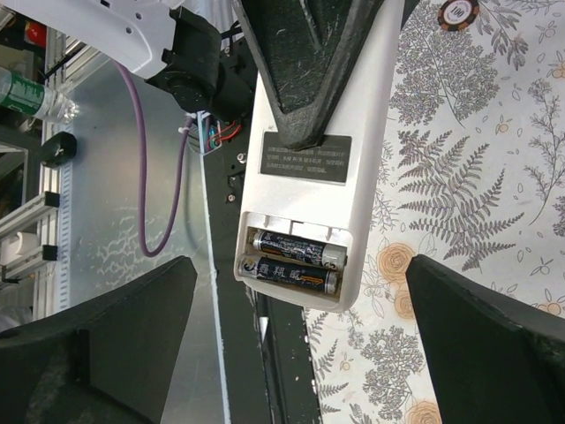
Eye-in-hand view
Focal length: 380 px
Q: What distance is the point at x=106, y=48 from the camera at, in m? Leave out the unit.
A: 0.376
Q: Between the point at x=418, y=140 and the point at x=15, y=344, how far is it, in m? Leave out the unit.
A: 0.379
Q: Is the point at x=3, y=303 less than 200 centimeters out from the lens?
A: Yes.
